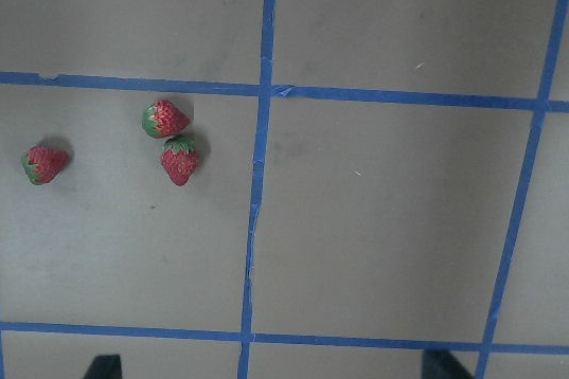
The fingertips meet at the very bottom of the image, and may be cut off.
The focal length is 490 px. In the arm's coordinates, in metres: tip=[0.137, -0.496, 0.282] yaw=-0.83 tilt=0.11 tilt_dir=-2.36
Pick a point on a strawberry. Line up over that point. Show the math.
Strawberry: pixel (164, 121)
Where the gripper would land: (246, 185)
Gap right in the picture ≈ -0.065 m
Gap up in the picture ≈ 0.061 m
Picture right, in the arm's axes = (cos(yaw), sin(yaw)) = (cos(-0.83), sin(-0.83)) = (0.675, -0.738)
Picture up, in the arm's axes = (-sin(yaw), cos(yaw)) = (0.738, 0.675)
Move = gap right × picture right + gap up × picture up = -0.065 × (0.675, -0.738) + 0.061 × (0.738, 0.675) = (0.001, 0.089) m
Goal = tip + move = (0.137, -0.496) + (0.001, 0.089) = (0.138, -0.407) m
Distance to move = √(0.001² + 0.089²) = 0.089 m
Lined up before moving (within 0.02 m)? 0.089 ≥ 0.02, so no
